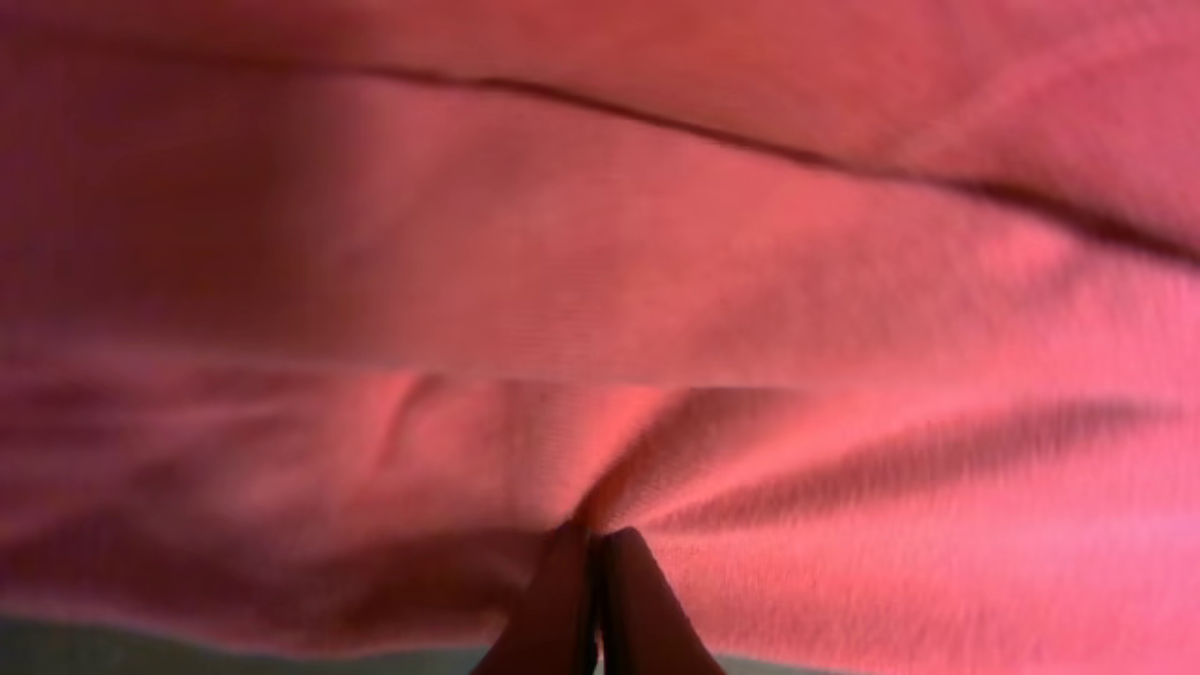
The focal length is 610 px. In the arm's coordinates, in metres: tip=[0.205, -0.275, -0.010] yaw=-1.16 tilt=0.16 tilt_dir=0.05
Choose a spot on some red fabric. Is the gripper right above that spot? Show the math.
Red fabric: pixel (764, 310)
Spot straight below the gripper: (592, 555)
Offset right in the picture ≈ 0.025 m
Offset up in the picture ≈ 0.038 m
Picture right, in the arm's axes = (cos(yaw), sin(yaw)) = (cos(-1.16), sin(-1.16)) = (0.399, -0.917)
Picture up, in the arm's axes = (-sin(yaw), cos(yaw)) = (0.917, 0.399)
Move = offset right × picture right + offset up × picture up = 0.025 × (0.399, -0.917) + 0.038 × (0.917, 0.399) = (0.045, -0.008) m
Target = tip + move = (0.205, -0.275) + (0.045, -0.008) = (0.250, -0.283) m
Distance to move = √(0.045² + (-0.008)²) = 0.046 m
Lined up (within 0.02 m)? 0.046 ≥ 0.02, so no
